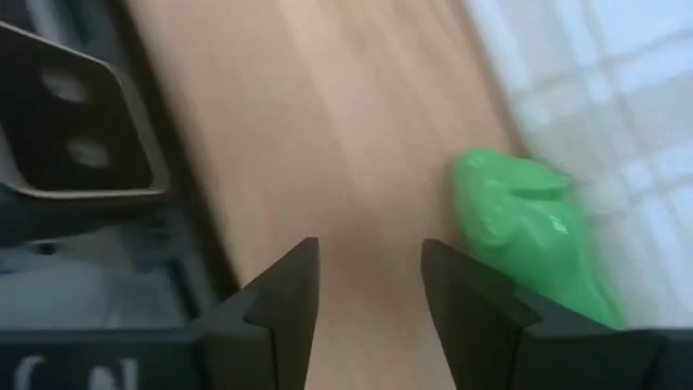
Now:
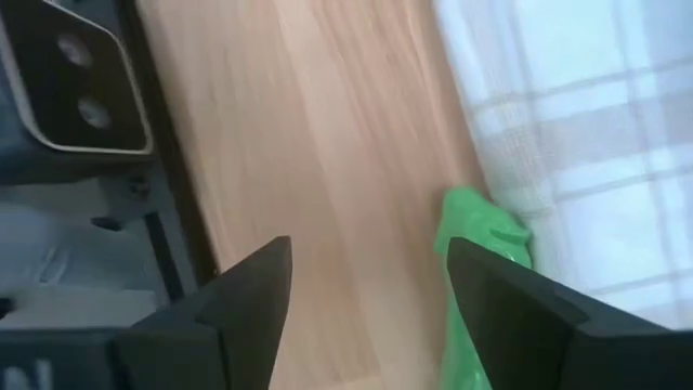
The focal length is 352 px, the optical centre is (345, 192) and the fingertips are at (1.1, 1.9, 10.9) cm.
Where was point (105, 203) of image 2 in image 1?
[127, 259]
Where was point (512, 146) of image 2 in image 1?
[567, 137]
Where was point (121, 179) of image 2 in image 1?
[137, 226]
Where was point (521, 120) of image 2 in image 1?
[572, 105]
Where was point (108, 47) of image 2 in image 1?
[103, 78]
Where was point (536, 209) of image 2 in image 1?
[600, 214]
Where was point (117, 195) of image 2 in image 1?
[140, 247]
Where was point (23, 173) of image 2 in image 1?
[18, 231]
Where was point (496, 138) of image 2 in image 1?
[545, 129]
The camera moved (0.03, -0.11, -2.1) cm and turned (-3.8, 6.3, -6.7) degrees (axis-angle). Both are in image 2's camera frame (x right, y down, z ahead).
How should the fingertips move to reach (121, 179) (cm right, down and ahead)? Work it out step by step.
Same point in image 1: (137, 226)
Lens distortion: small
Without the rotation = (137, 226) rotated by (3.8, -6.3, 6.7) degrees = (80, 176)
Disparity in x = 80 - 121 = -41 px
Pixels from centre = 80 - 345 = -265 px
Depth = (focal length × move right - pixels from centre × move ahead) / disparity = (352 × 0.03 - (-265) × (-2.1)) / (-41) = (10.56 - 556.5) / (-41) = -545.94 / (-41) = 13.3 cm
Right of the camera = (x - centre x) × depth / focal length = (121 - 345) × 13.3 / 352 = -8.5 cm
Down from the camera = (y - centre y) × depth / focal length = (179 - 192) × 13.3 / 352 = -0.5 cm
Offset = (right, down, depth) - fingertips = (-8.5, -0.5, 13.3) - (1.1, 1.9, 10.9) = (-9.6, -2.4, 2.4) cm
Between the fingers? no
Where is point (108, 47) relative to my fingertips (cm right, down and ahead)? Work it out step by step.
Same point in image 1: (103, 78)
Lens distortion: small
Without the rotation = (103, 78) rotated by (3.8, -6.3, 6.7) degrees = (52, 7)
Disparity in x = 52 - 108 = -56 px
Pixels from centre = 52 - 345 = -293 px
Depth = (focal length × move right - pixels from centre × move ahead) / disparity = (352 × 0.03 - (-293) × (-2.1)) / (-56) = (10.56 - 615.3) / (-56) = -604.74 / (-56) = 10.8 cm
Right of the camera = (x - centre x) × depth / focal length = (108 - 345) × 10.8 / 352 = -7.3 cm
Down from the camera = (y - centre y) × depth / focal length = (47 - 192) × 10.8 / 352 = -4.4 cm
Offset = (right, down, depth) - fingertips = (-7.3, -4.4, 10.8) - (1.1, 1.9, 10.9) = (-8.4, -6.3, -0.1) cm
Between the fingers? no
